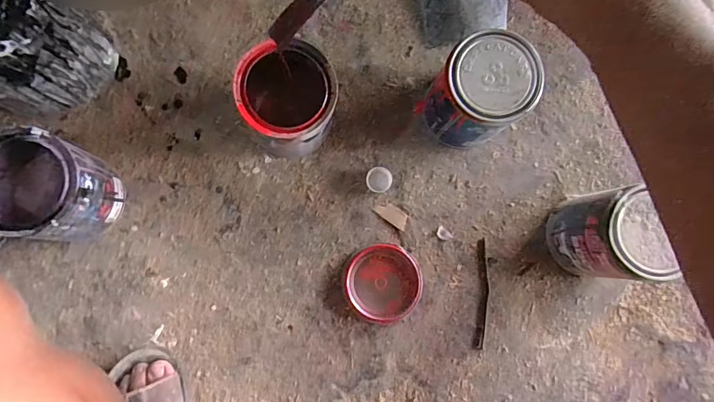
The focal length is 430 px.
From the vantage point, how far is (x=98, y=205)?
0.49m

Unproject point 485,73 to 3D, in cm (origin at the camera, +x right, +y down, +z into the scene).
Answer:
(14.2, -14.1, 47.8)

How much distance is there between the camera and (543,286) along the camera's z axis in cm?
59.1

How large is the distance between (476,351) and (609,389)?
187 millimetres

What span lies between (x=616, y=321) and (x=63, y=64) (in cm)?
76.3

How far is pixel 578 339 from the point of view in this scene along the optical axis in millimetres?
585

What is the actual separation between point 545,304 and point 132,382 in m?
0.53

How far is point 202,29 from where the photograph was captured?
1.938 feet

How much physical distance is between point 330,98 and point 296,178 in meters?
0.15

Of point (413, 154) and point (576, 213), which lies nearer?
point (576, 213)

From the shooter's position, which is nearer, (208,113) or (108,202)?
(108,202)

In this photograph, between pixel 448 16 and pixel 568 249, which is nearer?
pixel 568 249

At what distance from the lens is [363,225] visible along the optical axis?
1.913 ft

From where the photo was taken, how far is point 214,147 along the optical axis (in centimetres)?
57.6

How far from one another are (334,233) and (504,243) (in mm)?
233

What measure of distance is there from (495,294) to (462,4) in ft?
1.31

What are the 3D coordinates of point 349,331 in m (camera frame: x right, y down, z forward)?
(-0.009, 0.170, 0.563)

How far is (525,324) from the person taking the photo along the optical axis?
58.4 cm

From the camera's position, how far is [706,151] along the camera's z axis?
0.19m

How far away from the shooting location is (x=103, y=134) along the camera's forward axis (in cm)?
56.2

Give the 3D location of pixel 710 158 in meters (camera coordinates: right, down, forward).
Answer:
(0.158, -0.019, 0.193)
